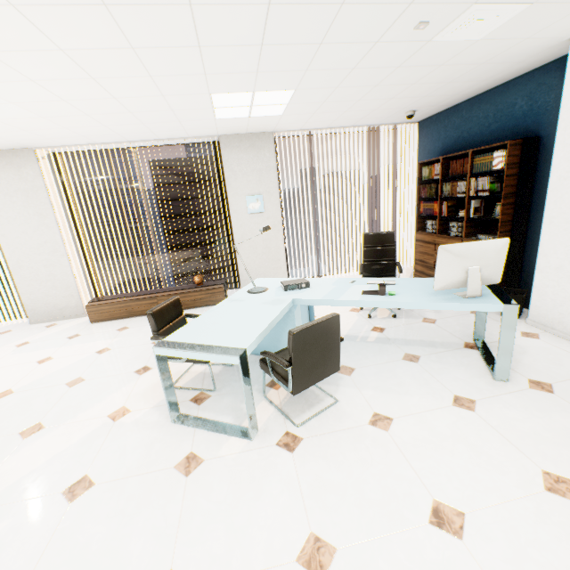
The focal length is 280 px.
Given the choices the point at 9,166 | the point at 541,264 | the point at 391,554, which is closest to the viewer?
the point at 391,554

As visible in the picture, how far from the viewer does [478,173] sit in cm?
398

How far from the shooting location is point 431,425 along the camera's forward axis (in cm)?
221

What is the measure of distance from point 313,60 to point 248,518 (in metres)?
3.66

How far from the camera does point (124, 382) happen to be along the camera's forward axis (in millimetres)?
3197

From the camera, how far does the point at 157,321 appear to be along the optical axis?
281 cm

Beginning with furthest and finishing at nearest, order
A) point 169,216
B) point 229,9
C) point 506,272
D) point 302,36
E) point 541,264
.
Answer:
point 169,216 > point 506,272 > point 541,264 > point 302,36 > point 229,9

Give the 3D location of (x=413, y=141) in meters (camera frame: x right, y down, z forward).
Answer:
(2.72, -3.04, 6.02)

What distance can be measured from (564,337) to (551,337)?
0.34 ft

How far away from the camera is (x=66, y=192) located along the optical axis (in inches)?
209

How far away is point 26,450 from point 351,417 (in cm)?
272

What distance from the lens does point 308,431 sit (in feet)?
7.45

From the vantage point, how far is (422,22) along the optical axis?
7.29ft

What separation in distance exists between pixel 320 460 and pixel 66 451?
6.74 feet

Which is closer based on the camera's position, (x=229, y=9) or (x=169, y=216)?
(x=229, y=9)

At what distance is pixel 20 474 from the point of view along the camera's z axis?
7.04ft

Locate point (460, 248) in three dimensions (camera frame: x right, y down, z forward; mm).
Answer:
(1550, -319, 2523)

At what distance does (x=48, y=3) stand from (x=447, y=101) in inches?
197

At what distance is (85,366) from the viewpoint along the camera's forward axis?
3639 millimetres

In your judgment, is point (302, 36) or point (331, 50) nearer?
point (302, 36)

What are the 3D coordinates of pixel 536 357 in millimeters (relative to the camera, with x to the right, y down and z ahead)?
(2561, 739, 2900)

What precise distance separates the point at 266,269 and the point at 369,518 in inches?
184

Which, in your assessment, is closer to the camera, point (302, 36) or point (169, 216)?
point (302, 36)
